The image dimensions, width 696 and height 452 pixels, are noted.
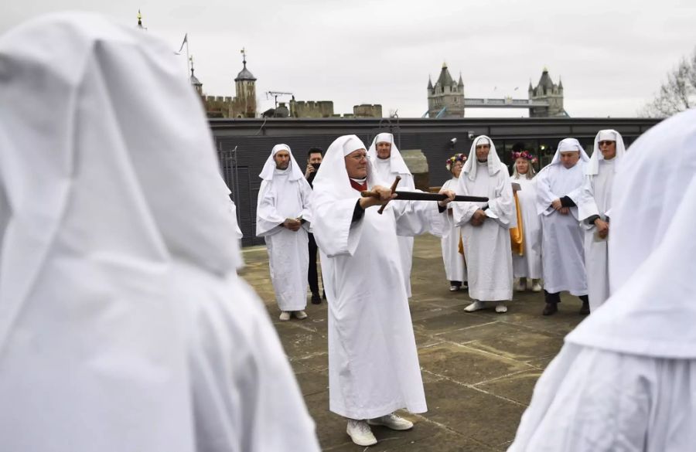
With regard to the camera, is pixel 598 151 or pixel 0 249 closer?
pixel 0 249

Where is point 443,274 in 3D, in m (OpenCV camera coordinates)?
(1.58, 0.81, 12.06)

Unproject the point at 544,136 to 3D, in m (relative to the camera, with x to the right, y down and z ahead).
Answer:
(7.13, -3.26, 26.50)

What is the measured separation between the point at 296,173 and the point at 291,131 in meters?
11.7

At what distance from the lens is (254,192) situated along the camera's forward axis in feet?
59.8

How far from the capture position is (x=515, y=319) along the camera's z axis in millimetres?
8453

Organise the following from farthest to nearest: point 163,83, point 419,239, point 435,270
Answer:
point 419,239, point 435,270, point 163,83

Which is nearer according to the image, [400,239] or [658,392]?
[658,392]

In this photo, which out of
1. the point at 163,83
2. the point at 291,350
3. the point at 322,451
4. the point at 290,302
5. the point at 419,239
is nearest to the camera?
the point at 163,83

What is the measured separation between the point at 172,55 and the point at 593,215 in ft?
23.7

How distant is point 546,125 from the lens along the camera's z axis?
2692 cm

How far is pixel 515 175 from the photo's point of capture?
11.1 m

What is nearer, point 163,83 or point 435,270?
point 163,83

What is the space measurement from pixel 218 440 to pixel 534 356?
19.1 feet

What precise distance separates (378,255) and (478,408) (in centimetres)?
145

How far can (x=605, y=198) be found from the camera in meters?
8.02

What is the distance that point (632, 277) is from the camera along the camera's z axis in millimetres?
1678

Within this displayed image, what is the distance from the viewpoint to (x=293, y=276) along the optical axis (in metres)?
9.10

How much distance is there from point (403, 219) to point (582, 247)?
3.82 metres

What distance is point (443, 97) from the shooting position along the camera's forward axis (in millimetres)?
71625

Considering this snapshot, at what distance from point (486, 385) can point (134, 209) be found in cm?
506

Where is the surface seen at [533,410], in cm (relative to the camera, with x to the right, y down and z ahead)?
(46, 46, 182)

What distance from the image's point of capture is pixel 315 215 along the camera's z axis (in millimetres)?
4965
